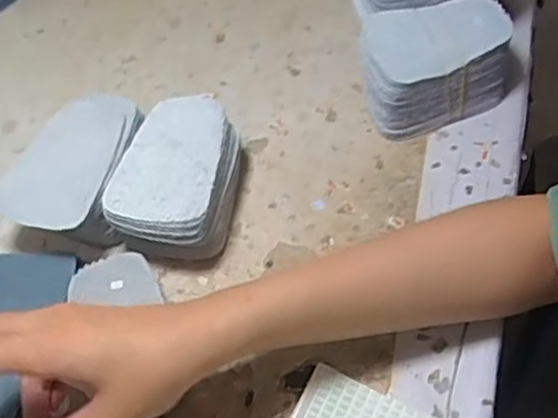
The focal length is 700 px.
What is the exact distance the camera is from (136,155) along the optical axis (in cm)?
46.6

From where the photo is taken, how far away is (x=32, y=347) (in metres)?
0.340

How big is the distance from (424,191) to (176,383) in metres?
0.230

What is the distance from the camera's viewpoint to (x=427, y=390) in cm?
40.7

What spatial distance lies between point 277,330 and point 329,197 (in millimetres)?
156

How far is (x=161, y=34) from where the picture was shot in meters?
0.631

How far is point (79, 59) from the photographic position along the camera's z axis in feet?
2.027

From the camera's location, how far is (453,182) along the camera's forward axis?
0.487 m

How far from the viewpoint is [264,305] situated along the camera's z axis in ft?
1.177

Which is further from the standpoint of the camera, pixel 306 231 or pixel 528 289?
pixel 306 231

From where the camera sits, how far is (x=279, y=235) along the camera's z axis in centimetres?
48.2

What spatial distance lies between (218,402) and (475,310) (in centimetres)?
16.3

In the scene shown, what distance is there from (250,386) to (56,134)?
21.3 cm

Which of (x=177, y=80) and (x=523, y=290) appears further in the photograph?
(x=177, y=80)

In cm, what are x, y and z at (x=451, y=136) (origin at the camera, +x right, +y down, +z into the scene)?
(12.7, -5.4, 50.8)

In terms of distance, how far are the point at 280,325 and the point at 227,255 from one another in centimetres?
12.5

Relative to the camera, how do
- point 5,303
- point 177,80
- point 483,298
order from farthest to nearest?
point 177,80 → point 5,303 → point 483,298

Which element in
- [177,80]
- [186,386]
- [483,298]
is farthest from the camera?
[177,80]

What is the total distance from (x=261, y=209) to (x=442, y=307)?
16.2cm

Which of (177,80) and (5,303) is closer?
(5,303)

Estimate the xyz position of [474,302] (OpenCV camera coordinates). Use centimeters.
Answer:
(11.2, 5.3, 39.1)

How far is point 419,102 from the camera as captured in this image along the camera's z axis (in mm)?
487

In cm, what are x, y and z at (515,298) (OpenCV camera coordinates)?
(13.8, 5.2, 39.6)
